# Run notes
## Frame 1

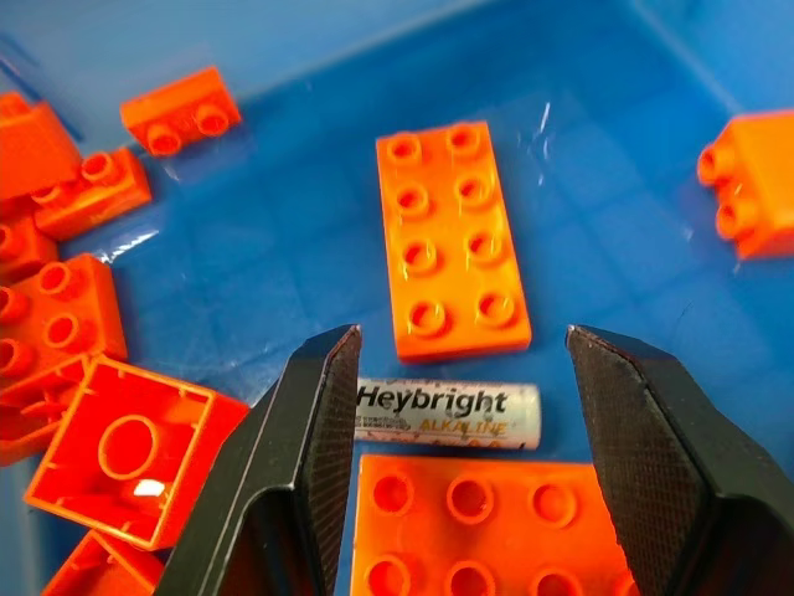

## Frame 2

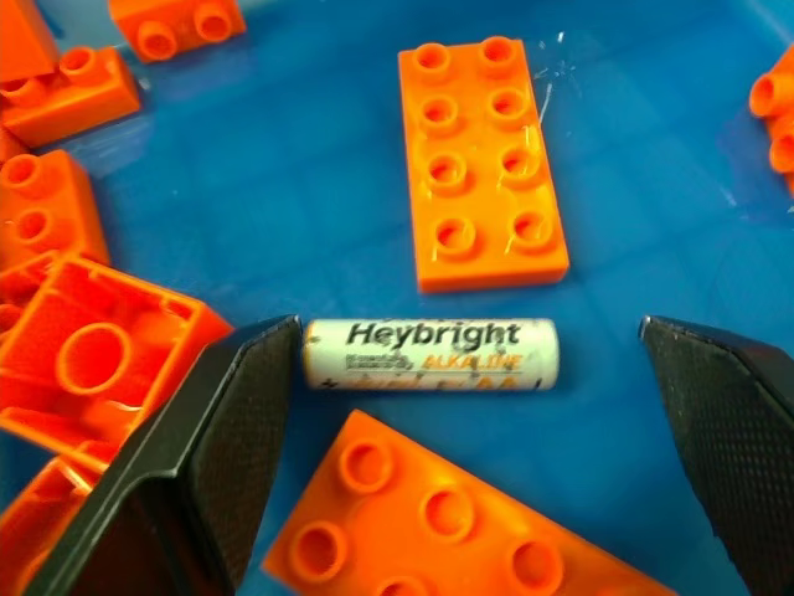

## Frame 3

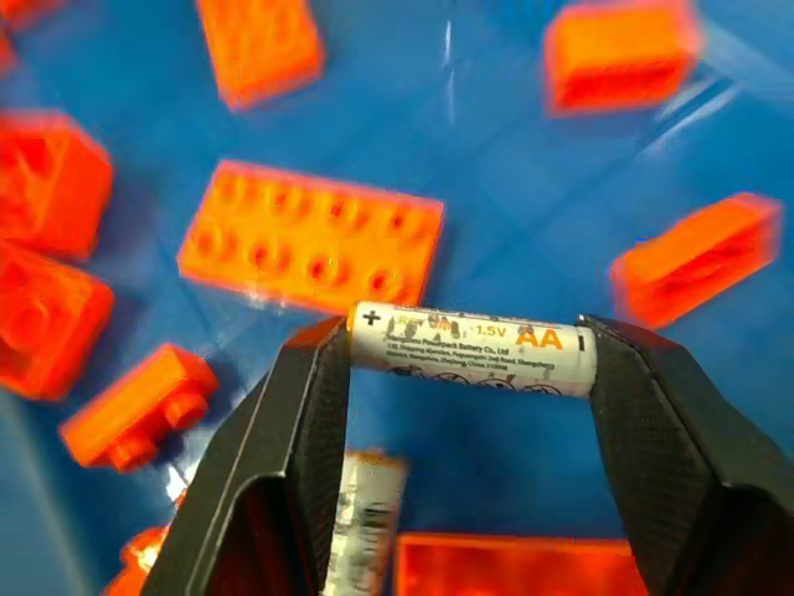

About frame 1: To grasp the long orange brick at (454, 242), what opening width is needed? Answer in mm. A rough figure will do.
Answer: 33
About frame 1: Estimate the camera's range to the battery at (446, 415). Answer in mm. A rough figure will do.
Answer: 111
